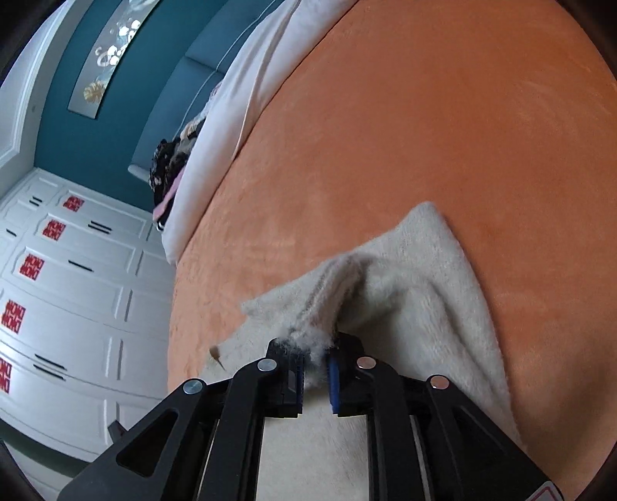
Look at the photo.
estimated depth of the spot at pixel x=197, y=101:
47.4 inches
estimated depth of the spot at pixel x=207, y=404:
2.5 inches
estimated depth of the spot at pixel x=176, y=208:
32.4 inches
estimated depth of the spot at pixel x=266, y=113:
25.5 inches
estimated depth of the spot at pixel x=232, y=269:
15.1 inches
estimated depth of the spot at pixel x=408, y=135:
6.7 inches
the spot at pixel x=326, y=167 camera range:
10.0 inches
